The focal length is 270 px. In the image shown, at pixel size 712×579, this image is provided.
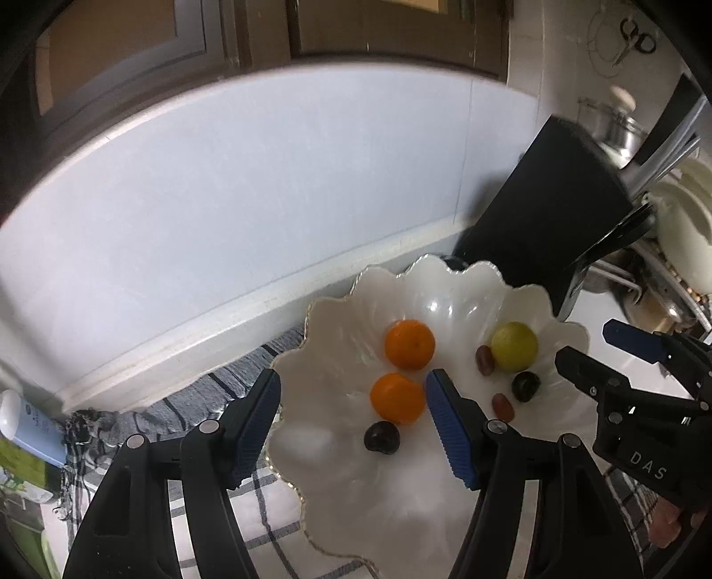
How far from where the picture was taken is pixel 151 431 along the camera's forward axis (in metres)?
0.203

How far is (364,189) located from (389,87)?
10.3 cm

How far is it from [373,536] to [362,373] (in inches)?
5.52

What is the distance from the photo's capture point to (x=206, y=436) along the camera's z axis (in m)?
0.067

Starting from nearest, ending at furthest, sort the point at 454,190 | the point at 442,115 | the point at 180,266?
the point at 180,266 → the point at 442,115 → the point at 454,190

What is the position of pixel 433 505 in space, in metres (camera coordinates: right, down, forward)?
(0.063, 0.158, 0.165)

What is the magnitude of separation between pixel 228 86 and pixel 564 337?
0.348m

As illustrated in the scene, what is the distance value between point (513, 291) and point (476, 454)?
0.738 feet

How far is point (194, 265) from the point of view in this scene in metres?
0.204

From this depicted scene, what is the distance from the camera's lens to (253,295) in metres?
0.258

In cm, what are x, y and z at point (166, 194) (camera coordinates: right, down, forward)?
(-13.5, -7.8, 15.3)

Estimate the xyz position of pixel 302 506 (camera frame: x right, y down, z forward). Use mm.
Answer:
(-30, 123, 130)

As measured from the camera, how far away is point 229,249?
214 mm

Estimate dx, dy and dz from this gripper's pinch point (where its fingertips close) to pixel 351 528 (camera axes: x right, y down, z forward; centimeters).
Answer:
(0.0, 10.9, 0.0)

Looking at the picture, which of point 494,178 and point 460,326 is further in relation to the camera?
point 494,178

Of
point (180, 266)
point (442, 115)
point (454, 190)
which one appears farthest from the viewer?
point (454, 190)

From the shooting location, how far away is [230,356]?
0.263m

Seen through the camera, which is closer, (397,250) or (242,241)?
(242,241)

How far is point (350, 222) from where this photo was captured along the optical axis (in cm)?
26.6

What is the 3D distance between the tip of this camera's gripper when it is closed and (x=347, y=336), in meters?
0.105

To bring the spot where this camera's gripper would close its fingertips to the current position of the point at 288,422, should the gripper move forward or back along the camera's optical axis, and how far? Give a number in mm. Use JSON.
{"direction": "forward", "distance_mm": 44}

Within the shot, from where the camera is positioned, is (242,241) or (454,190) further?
(454,190)

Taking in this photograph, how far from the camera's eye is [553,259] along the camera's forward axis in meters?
0.211

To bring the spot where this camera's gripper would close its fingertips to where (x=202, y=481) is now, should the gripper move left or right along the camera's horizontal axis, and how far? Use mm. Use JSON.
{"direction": "left", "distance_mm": 38}

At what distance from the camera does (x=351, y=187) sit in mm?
237

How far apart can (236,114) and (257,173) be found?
5.1 cm

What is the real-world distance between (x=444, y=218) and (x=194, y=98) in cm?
31.4
